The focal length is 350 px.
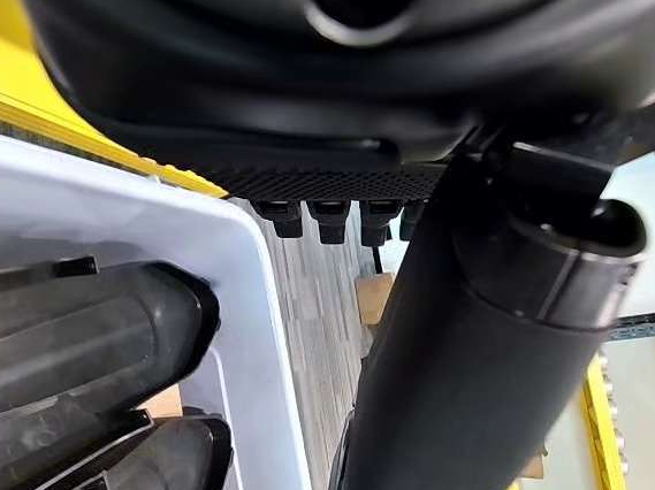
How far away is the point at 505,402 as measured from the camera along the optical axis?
0.190ft

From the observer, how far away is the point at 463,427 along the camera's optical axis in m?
0.062

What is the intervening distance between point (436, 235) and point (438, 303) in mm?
12

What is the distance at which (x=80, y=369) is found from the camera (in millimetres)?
250

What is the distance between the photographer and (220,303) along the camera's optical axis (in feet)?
1.330

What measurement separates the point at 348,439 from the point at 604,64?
0.272 ft

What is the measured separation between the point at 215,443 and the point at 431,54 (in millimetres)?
432

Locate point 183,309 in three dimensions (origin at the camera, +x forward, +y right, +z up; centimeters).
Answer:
(35.0, -13.7, -6.4)

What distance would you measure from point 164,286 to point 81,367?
0.314 feet

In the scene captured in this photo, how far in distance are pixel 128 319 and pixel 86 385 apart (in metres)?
0.054

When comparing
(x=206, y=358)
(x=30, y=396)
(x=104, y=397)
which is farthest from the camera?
(x=206, y=358)

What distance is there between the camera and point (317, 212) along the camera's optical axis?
0.459ft

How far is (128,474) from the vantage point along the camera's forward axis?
28.0cm

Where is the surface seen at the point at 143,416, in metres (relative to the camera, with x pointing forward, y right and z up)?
(0.299, -0.152, -0.144)

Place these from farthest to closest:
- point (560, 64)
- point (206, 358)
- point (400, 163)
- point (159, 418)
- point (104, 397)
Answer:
point (206, 358)
point (159, 418)
point (104, 397)
point (400, 163)
point (560, 64)

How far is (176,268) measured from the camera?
0.356 metres

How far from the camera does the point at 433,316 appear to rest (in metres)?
0.059

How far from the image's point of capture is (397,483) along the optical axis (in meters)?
0.069

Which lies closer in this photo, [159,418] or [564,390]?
[564,390]

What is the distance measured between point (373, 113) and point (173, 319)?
32.8 cm

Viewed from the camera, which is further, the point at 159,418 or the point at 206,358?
the point at 206,358

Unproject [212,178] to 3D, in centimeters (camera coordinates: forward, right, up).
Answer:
(8.8, -2.7, 1.6)

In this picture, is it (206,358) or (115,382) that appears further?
(206,358)
